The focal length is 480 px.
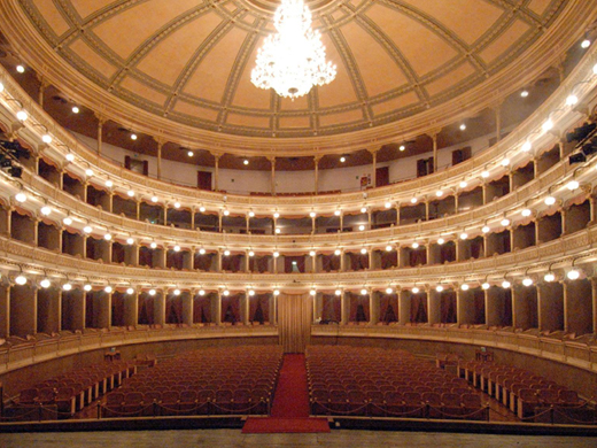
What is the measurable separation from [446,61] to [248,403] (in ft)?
75.5

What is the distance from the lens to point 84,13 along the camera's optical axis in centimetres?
2350

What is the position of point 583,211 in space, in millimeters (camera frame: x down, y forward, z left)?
(-480, 19274, -11357)

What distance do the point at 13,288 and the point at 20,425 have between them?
1220cm

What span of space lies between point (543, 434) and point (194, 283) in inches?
989

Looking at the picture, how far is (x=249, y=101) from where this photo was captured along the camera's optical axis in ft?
109

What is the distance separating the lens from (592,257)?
15.8 metres

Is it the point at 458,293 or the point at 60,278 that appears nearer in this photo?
the point at 60,278

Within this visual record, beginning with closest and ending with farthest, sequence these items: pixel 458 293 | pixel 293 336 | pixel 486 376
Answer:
1. pixel 486 376
2. pixel 458 293
3. pixel 293 336

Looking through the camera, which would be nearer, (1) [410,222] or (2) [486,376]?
(2) [486,376]

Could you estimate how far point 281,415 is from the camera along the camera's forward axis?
45.9 feet

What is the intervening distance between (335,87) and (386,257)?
12.5 meters

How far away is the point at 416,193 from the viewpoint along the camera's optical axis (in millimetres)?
30914

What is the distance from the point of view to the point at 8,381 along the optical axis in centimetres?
1531

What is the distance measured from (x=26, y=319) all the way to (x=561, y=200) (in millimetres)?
22296

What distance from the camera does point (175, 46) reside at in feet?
91.4

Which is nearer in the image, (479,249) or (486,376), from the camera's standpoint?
(486,376)

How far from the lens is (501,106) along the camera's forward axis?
2721cm

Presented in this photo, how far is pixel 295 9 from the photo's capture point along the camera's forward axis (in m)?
17.7

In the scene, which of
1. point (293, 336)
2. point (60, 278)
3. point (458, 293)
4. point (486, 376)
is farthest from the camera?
point (293, 336)

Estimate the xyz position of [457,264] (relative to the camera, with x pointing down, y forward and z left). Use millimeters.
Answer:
(2305, 27250, -8986)

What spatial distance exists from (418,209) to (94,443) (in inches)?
1128

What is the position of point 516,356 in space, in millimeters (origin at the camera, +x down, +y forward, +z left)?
(5713, 20803, -9369)
